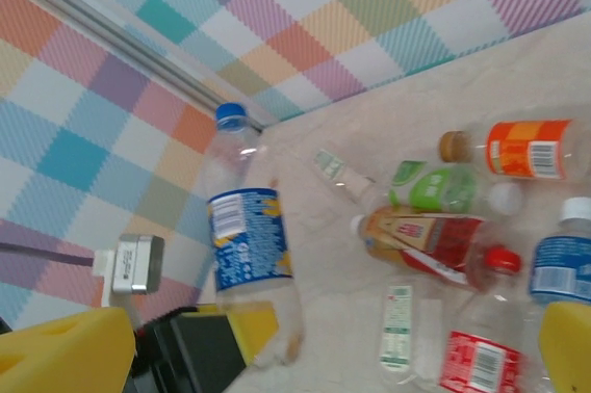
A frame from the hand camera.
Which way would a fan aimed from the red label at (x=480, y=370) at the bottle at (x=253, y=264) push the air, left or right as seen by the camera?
left

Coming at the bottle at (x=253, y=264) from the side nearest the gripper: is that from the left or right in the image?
right

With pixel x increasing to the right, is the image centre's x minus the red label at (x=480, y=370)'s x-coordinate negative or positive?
negative

